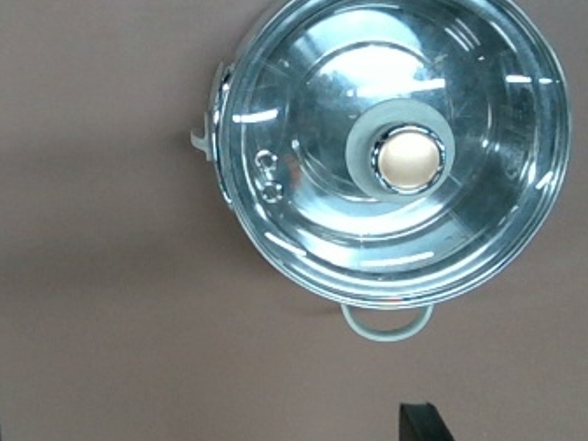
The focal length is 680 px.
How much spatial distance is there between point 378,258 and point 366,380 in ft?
0.574

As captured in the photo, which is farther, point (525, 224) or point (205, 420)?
point (205, 420)

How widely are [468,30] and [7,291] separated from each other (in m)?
0.461

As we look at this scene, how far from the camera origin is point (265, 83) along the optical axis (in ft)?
1.702

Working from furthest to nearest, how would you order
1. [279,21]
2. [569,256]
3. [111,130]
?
1. [569,256]
2. [111,130]
3. [279,21]

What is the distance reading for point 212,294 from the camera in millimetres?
627

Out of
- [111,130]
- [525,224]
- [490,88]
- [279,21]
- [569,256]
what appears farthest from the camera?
[569,256]

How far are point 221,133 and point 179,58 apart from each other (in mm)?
135

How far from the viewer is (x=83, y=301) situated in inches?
24.57

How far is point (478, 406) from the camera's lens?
66.9 centimetres

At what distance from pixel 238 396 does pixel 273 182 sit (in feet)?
0.801

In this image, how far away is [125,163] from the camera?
23.24 inches

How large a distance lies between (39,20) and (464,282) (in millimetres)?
405

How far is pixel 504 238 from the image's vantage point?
501mm

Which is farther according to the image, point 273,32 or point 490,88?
point 490,88

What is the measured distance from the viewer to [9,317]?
0.625 m

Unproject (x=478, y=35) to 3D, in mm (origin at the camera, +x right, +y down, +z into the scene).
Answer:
(135, -136, 499)

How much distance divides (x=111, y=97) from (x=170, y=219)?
121mm

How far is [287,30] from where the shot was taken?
0.450 m

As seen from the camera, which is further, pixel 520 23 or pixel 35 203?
pixel 35 203

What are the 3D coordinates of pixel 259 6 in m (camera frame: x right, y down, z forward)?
(-0.029, -0.181, 0.559)

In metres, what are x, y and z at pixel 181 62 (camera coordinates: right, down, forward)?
(-0.097, -0.136, 0.568)

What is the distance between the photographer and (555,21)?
572 mm
